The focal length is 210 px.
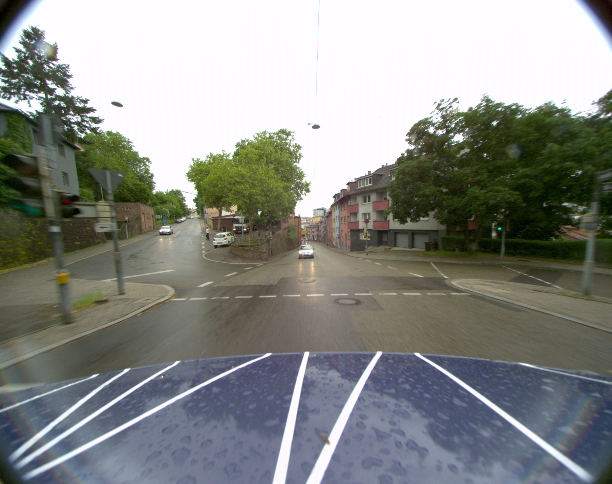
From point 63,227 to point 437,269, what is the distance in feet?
56.0

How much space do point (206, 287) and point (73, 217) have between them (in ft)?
16.0

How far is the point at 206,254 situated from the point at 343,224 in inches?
1213

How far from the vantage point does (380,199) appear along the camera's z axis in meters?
30.6

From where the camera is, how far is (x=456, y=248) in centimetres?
2102

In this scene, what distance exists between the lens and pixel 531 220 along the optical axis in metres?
20.4

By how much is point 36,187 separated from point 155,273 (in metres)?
10.1

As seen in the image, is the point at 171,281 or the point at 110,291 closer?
the point at 110,291

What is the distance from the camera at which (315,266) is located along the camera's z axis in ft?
52.0

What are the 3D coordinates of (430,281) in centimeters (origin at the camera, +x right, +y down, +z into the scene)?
(541, 163, 942)

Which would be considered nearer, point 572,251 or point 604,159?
point 604,159

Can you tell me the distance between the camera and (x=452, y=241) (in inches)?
837

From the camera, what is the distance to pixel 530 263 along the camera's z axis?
1514cm

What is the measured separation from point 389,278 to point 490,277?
6175 millimetres

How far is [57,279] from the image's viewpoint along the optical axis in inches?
168

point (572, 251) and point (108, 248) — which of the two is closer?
point (572, 251)

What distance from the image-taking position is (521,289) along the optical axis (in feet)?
29.6

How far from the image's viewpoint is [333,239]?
69.3m

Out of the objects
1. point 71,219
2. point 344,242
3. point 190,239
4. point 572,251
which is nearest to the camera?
point 71,219

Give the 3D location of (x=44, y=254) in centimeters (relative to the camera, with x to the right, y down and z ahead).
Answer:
(-491, 20, 401)

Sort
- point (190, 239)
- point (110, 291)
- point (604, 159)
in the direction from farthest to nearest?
point (190, 239) > point (604, 159) > point (110, 291)

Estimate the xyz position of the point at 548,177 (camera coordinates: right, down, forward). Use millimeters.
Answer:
(13225, -3681, 11781)

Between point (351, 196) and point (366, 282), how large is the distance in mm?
28423
